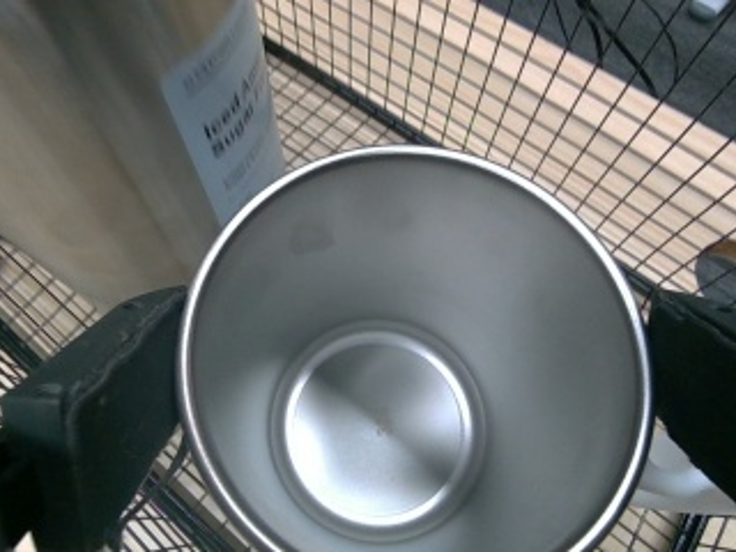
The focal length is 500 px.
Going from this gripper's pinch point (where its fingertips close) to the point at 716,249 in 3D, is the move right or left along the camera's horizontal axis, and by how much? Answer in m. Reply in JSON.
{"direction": "right", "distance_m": 0.170}

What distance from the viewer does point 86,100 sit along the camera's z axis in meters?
0.085

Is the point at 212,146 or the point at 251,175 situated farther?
the point at 251,175

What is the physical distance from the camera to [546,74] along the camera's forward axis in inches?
11.78

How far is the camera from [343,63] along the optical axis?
294 mm

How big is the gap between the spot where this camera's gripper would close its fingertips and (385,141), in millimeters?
177

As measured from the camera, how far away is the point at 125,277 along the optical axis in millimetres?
134

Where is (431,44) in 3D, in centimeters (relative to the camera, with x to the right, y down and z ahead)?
(3.9, -14.2, 30.6)

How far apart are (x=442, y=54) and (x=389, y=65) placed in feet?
0.173

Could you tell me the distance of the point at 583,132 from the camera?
0.281m

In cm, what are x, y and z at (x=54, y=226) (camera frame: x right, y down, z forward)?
(-6.9, -1.1, 11.0)

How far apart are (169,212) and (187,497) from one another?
0.125 meters

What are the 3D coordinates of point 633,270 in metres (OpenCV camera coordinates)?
(0.129, -0.003, 0.241)

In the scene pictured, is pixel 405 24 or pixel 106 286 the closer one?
pixel 106 286

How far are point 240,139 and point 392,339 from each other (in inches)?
2.44

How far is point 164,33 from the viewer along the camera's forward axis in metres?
0.085

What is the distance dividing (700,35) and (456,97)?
1348 millimetres

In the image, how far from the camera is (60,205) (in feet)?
0.341

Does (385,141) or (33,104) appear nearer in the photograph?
(33,104)

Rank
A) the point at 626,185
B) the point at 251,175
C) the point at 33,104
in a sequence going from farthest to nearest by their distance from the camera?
the point at 626,185 > the point at 251,175 > the point at 33,104

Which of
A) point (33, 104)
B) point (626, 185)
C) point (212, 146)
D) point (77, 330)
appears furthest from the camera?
point (626, 185)

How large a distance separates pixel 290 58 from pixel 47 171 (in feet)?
0.719

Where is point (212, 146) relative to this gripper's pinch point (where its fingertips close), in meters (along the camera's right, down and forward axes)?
(-0.044, -0.036, 0.001)

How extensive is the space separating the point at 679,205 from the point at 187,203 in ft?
0.837

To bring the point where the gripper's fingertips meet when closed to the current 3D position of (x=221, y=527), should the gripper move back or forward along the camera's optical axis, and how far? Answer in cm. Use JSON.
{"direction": "forward", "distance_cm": 7.4}

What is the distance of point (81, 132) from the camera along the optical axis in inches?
3.53

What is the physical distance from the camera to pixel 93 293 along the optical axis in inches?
5.72
